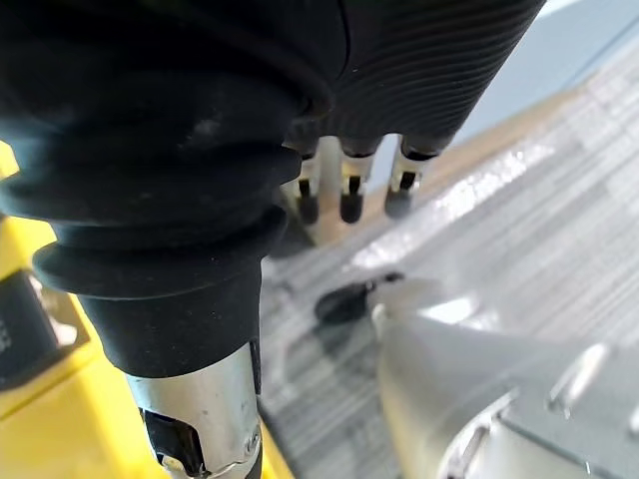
proximity winner the spot at 251,206 vs the spot at 356,123:
The spot at 251,206
depth difference (the spot at 577,166 farther than the spot at 348,60):
54 cm
depth separation the spot at 312,109 to the spot at 370,297:
52 cm
the spot at 253,405 z distance from camera:
8 cm
direct distance the spot at 577,166–the spot at 312,109:
77 cm
est. distance the spot at 251,206 to the spot at 253,405:
5 cm
